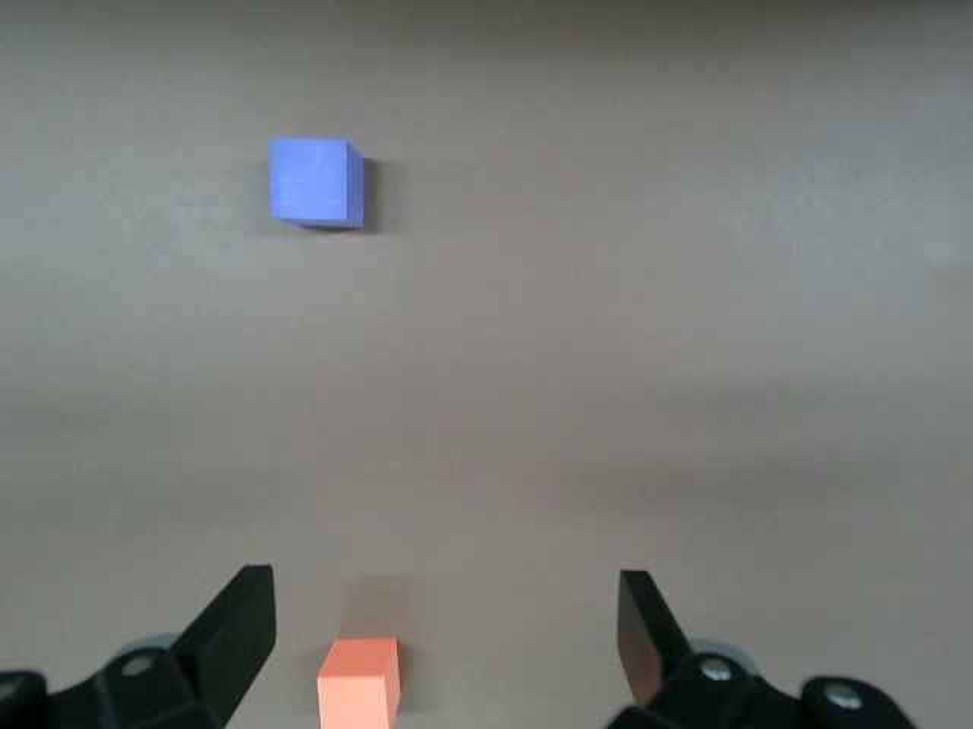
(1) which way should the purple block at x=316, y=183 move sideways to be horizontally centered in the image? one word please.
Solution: right
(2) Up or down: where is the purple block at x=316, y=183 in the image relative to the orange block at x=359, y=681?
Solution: up
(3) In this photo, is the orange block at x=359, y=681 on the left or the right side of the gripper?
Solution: left
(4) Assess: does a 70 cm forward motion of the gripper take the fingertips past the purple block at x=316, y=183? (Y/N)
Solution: Y
